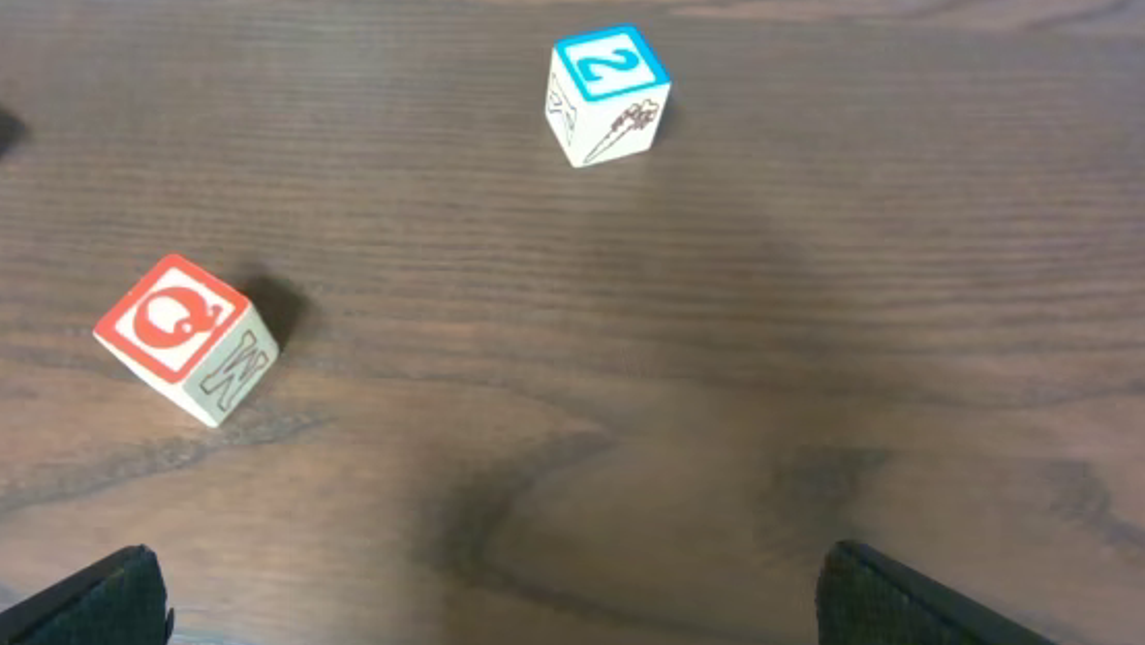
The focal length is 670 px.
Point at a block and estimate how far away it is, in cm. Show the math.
Position in the image: (608, 83)
Edges: (590, 34), (623, 156)
Apparent size = √((623 − 590)² + (156 − 34)²) = 126 px
Actual size ≈ 4.0 cm
Depth = focal length × actual size ÷ apparent size = 670 × 4.0 ÷ 126 = 21.3 cm
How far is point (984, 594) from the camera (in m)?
0.172
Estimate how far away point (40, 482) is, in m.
0.184
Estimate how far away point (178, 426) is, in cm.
19.1
